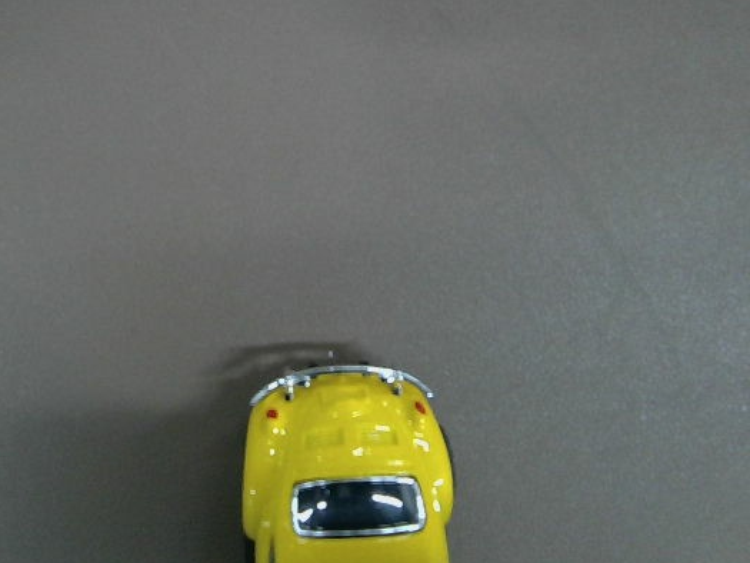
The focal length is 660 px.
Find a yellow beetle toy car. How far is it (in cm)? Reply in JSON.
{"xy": [347, 489], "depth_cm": 11.9}
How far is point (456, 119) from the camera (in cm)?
16.3
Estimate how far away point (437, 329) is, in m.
0.166
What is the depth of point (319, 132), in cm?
16.1
